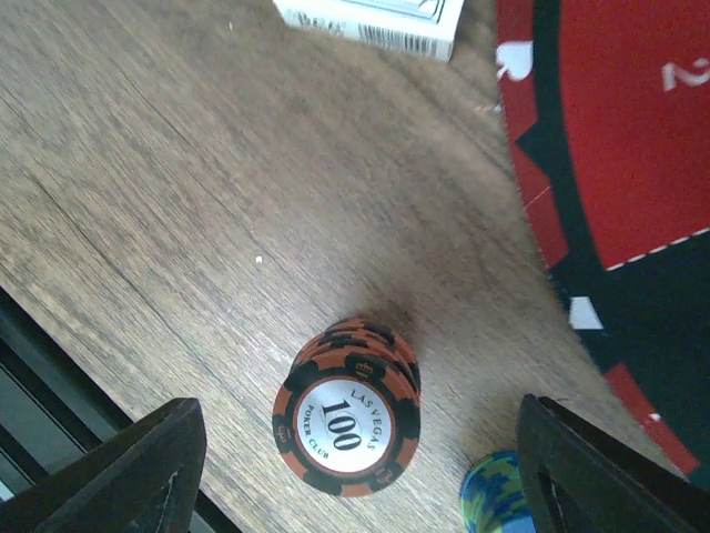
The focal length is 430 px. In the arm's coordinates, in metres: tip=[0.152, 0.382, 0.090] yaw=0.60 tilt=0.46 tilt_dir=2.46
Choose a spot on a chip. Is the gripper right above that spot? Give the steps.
Chip: at (346, 408)
Where the gripper would land: (369, 399)
Gap right in the picture ≈ -0.007 m
Gap up in the picture ≈ -0.003 m
Picture right, in the arm's axes = (cos(yaw), sin(yaw)) = (cos(0.60), sin(0.60)) = (0.825, 0.565)
Picture up, in the arm's axes = (-sin(yaw), cos(yaw)) = (-0.565, 0.825)
Move = gap right · picture right + gap up · picture up = -0.007 · (0.825, 0.565) + (-0.003) · (-0.565, 0.825) = (-0.004, -0.006) m
New position = tip + move = (0.152, 0.382) + (-0.004, -0.006) = (0.148, 0.376) m
Distance to move = √((-0.004)² + (-0.006)²) = 0.007 m
Lined up (within 0.02 m)? 0.007 < 0.02, so yes
